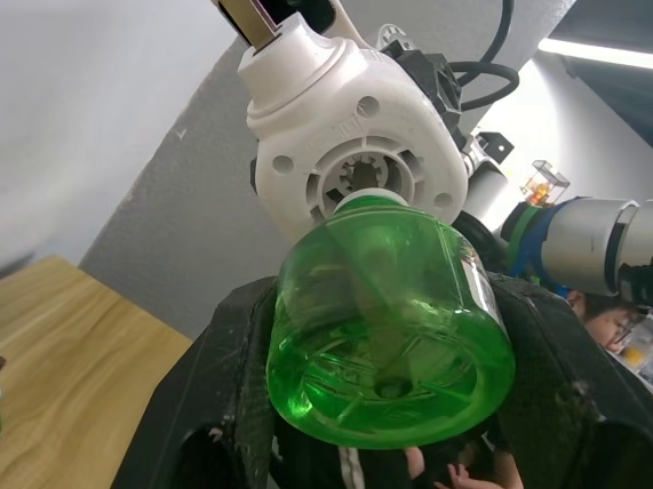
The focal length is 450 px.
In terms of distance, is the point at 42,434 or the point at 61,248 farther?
the point at 61,248

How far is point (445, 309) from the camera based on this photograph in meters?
0.069

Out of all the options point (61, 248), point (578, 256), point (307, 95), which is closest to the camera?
point (307, 95)

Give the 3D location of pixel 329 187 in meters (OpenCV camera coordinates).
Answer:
(0.001, -0.015, 0.124)

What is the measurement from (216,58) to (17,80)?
38.8 cm

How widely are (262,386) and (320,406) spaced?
12 mm

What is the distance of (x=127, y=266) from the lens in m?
0.713

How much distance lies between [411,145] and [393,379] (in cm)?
6.4

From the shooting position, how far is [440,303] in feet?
0.228

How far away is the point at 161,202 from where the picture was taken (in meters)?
0.689

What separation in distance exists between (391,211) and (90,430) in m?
0.352

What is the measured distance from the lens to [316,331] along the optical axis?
2.80 inches

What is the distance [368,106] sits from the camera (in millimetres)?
113

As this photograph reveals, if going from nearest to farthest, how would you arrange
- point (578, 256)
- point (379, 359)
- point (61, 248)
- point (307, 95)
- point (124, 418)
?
point (379, 359) < point (307, 95) < point (578, 256) < point (124, 418) < point (61, 248)

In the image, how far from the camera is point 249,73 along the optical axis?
0.383 ft

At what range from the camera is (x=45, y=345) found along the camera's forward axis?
38.9cm

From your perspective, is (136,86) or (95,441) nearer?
(95,441)

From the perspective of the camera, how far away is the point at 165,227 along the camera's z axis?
70.2 centimetres

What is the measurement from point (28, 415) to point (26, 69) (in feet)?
0.764

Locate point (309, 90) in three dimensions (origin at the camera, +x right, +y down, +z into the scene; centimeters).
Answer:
(-0.4, -3.8, 11.4)

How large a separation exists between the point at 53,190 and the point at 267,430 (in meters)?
0.447

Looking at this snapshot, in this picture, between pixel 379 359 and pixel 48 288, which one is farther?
pixel 48 288

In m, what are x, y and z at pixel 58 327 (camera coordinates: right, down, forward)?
(-0.244, 0.075, 0.418)
